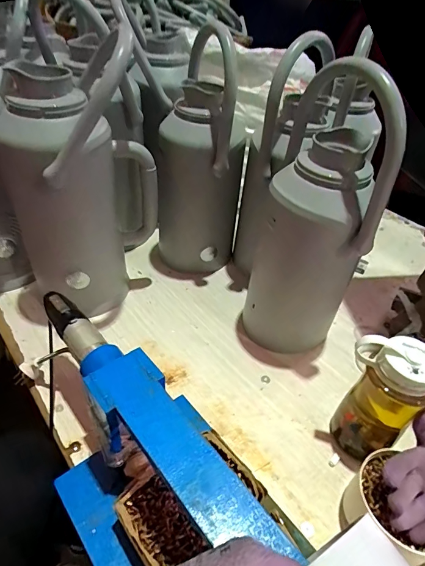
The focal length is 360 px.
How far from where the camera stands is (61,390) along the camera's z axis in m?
0.56

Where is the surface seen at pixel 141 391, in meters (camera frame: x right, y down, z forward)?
(-0.073, 0.113, 0.377)

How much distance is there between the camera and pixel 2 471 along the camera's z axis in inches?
17.78

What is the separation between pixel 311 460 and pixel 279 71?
1.787 ft

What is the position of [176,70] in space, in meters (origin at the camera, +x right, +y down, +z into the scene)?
(-0.070, -0.415, 0.710)

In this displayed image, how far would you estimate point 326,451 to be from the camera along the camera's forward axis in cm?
51.8

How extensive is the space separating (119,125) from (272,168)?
0.27m

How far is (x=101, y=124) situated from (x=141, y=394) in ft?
1.15

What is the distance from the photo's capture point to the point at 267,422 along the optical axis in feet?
1.79

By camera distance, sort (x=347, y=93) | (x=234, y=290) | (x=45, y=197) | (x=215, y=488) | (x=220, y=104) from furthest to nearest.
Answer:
1. (x=234, y=290)
2. (x=347, y=93)
3. (x=220, y=104)
4. (x=45, y=197)
5. (x=215, y=488)

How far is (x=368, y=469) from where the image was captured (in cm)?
44.2

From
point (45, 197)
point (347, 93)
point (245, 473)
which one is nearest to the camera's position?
point (245, 473)

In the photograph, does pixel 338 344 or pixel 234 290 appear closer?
pixel 338 344

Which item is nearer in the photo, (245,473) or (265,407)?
(245,473)

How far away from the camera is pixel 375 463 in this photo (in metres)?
0.45

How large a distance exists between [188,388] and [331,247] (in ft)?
1.00

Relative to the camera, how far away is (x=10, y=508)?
17.30 inches

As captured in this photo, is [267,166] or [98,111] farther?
[267,166]

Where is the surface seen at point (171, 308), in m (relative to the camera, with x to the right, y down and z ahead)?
(-0.079, 0.048, 0.694)

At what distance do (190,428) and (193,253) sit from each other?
17.80 inches

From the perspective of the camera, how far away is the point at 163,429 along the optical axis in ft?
1.24

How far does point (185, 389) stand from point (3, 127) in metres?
0.45

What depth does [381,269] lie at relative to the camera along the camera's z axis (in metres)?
0.84
